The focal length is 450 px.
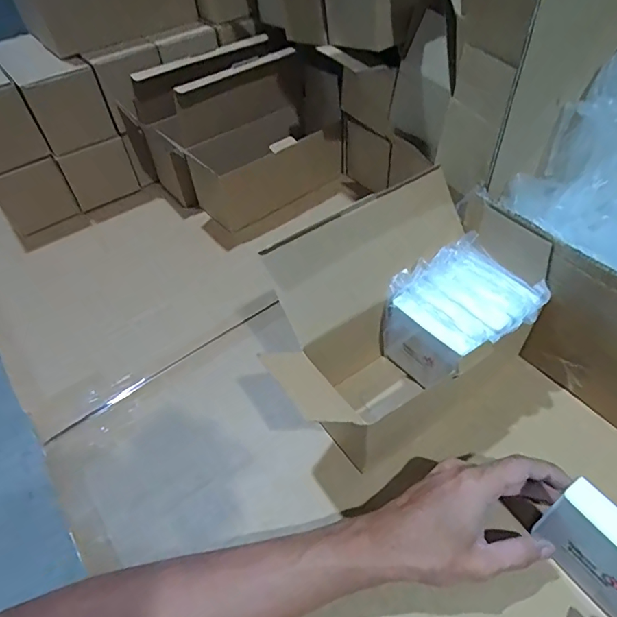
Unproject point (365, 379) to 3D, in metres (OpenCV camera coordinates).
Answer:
(0.062, 0.076, 0.481)

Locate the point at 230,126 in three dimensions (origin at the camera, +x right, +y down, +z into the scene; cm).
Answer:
(-11.5, -26.8, 65.6)

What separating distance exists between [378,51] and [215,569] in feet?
1.72

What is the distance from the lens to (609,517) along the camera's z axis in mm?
292

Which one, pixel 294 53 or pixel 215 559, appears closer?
pixel 215 559

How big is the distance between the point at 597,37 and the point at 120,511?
567 mm

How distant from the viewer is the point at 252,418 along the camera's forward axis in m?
0.45

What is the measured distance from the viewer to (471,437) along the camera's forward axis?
423mm

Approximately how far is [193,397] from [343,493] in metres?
0.18

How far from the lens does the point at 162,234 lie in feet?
2.19

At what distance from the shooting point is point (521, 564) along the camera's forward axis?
31.9cm

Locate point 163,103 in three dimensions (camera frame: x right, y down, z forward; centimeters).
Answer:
(-20.8, -29.4, 64.1)

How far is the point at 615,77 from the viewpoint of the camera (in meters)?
0.38

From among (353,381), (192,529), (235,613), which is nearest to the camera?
(235,613)

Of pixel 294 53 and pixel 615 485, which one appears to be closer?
pixel 615 485

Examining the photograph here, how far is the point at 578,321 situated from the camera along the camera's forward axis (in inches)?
15.61

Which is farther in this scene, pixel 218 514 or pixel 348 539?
pixel 218 514

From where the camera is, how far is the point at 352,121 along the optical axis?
2.214ft

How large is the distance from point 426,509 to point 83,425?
13.23 inches

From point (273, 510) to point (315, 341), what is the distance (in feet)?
0.50

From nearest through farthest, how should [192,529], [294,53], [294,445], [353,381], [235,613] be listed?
[235,613] < [192,529] < [294,445] < [353,381] < [294,53]

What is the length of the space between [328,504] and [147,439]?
18.5cm

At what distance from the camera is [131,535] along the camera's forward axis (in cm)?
38.1
